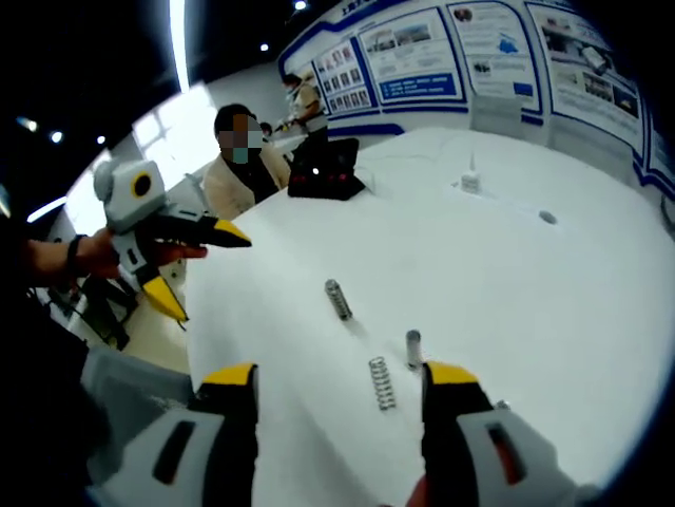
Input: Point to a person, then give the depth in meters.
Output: (245,174), 0.83 m
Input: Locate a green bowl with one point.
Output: I can't find the green bowl in this picture.
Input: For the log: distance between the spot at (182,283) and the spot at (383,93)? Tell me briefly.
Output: About 3.21 m.
